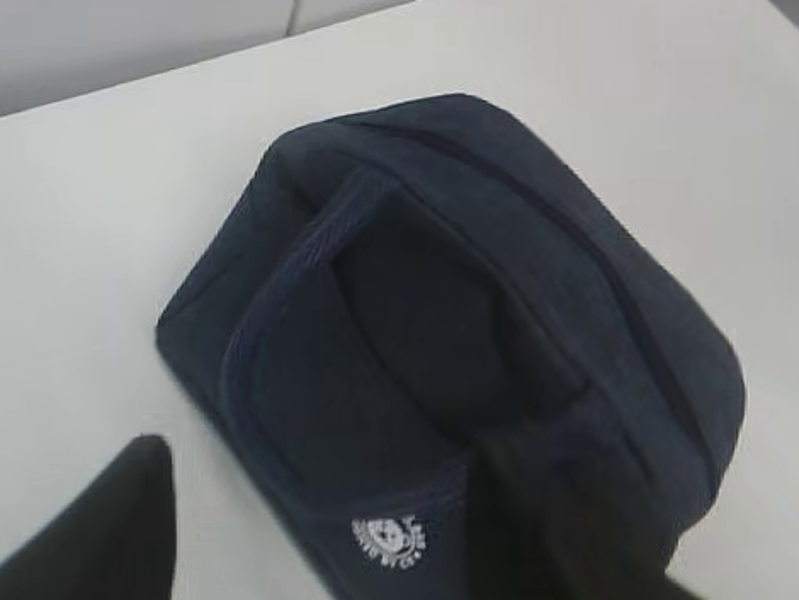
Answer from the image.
**The bag at (459, 386) within 27cm of the fingers' ends?**
yes

